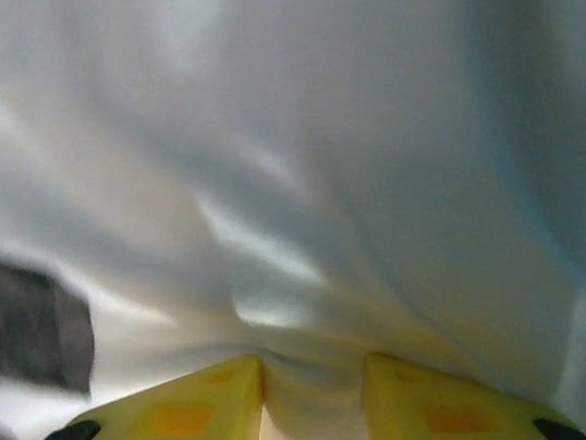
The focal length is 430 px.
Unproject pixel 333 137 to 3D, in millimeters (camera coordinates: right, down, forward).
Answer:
(8, -16, 81)

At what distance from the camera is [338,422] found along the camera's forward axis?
95 mm

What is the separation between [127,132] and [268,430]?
0.075 metres

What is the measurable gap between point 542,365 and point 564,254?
2.1cm

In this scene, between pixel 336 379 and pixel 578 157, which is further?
pixel 336 379

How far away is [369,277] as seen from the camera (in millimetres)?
82

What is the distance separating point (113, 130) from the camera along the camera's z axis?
0.092 m

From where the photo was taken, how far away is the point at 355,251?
0.082 m

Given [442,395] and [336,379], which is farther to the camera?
[336,379]

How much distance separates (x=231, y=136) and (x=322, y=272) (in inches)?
1.29

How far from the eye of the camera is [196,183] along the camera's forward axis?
3.54 inches

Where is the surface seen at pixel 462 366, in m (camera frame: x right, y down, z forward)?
(0.033, 0.029, 0.082)

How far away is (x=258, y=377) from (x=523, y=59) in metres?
0.077

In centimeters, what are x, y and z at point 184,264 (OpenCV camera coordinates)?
(-2.4, 1.0, 9.4)

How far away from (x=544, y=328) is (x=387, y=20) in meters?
0.063

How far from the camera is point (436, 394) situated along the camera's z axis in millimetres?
71

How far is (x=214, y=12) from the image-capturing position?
3.30 inches

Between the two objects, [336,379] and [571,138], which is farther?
[336,379]

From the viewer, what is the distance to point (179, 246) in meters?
0.093

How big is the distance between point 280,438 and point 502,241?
6.7cm

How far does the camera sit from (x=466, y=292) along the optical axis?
0.255 ft
